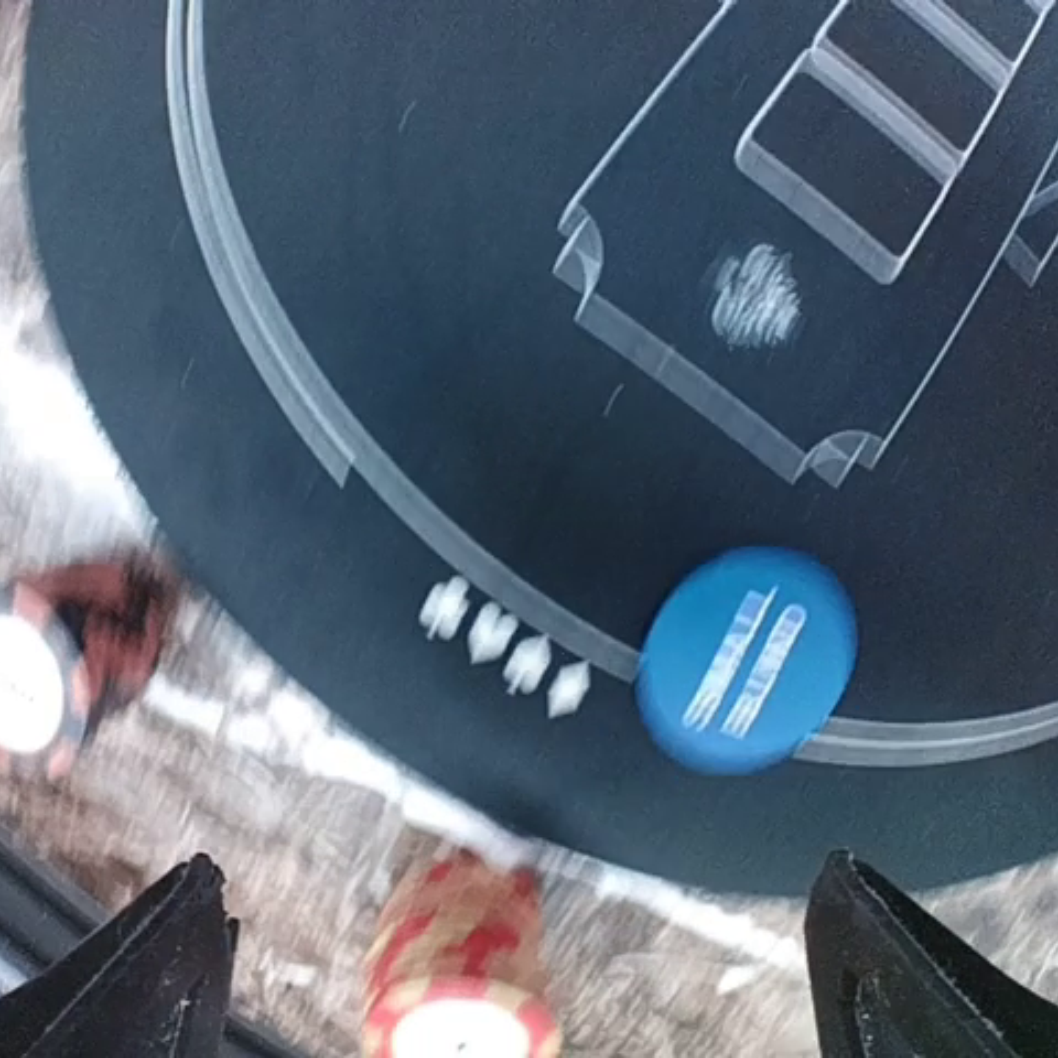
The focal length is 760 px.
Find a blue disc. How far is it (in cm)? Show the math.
Position in the image: (750, 644)
Edge pixels: (660, 746), (830, 576)
Size in pixels = √((830 − 660)² + (746 − 576)²) = 240 px
Actual size ≈ 5.4 cm
Depth = focal length × actual size / size in pixels = 760 × 5.4 / 240 = 17.1 cm
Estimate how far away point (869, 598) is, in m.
0.160
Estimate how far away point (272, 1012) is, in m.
0.183
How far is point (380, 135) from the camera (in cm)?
14.5
